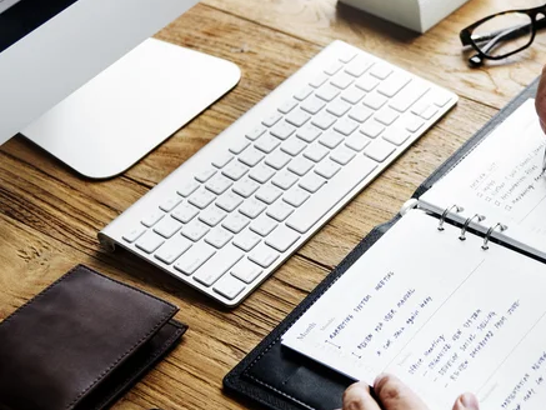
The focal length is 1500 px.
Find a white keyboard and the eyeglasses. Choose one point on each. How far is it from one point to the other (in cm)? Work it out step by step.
White keyboard: at (279, 171), depth: about 100.0 cm
Eyeglasses: at (529, 23), depth: about 108.9 cm
Offset in the image plane: about 20.9 cm
Depth offset = 108.9 - 100.0 = 8.9 cm
Distance = sqrt(offset in the image plane^2 + depth offset^2) = sqrt(20.9^2 + 8.9^2) = 22.7 cm
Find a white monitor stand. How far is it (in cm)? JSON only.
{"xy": [131, 108], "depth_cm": 106.9}
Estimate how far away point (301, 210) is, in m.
0.975
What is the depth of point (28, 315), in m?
0.913
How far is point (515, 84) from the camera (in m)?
1.045
